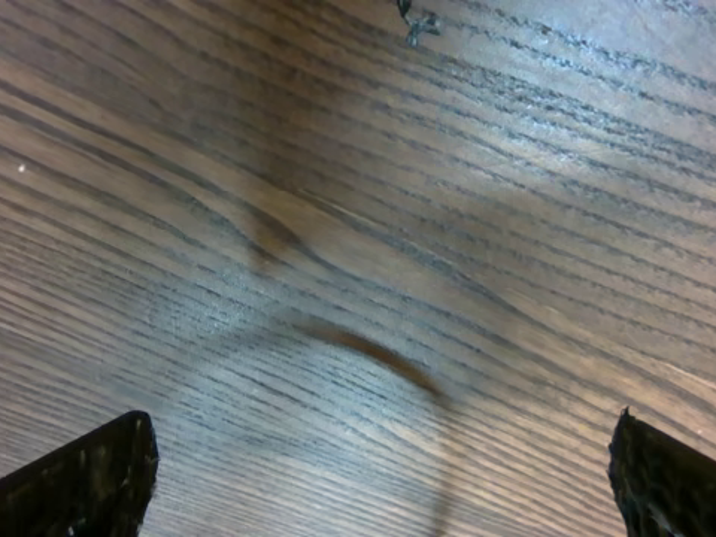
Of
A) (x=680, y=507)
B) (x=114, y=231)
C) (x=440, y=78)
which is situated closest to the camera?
(x=680, y=507)

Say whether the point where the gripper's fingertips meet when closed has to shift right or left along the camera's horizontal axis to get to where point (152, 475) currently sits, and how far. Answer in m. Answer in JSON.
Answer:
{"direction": "left", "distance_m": 0.046}

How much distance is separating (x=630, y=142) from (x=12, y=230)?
0.491 feet

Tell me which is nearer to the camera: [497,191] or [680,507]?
[680,507]

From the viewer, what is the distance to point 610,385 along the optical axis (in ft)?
0.438

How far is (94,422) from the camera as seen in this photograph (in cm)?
15.1

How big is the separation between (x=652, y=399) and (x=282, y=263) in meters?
0.112

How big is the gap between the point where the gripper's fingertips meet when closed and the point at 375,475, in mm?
66

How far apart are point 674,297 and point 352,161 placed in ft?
0.296

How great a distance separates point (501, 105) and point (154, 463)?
10.4 cm

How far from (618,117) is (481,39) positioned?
0.116 ft

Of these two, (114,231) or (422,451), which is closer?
(114,231)

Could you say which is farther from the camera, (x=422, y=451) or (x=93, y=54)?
(x=422, y=451)

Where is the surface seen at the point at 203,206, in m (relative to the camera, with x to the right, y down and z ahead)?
(-0.037, -0.015, 0.119)

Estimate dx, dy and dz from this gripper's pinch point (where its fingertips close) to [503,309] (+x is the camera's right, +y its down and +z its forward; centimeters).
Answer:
(3.3, -2.3, 3.0)

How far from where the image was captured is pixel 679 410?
0.445ft

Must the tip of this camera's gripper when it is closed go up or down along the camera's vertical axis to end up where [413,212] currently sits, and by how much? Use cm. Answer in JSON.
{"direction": "up", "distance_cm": 4.7}

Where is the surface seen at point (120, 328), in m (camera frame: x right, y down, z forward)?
(-0.064, 0.016, 0.136)

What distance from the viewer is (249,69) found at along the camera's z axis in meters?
0.105

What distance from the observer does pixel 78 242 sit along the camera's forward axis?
4.94 inches

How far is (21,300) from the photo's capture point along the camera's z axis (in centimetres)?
13.4

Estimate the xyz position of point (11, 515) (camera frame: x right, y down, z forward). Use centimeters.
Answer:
(-4.3, 3.1, 6.3)

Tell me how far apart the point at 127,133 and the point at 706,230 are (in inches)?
5.47

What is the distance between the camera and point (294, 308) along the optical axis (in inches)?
5.09

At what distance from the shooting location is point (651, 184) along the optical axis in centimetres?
10.9

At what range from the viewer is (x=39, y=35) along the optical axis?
106mm

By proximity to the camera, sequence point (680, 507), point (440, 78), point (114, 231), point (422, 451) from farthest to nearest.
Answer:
point (422, 451) → point (114, 231) → point (440, 78) → point (680, 507)
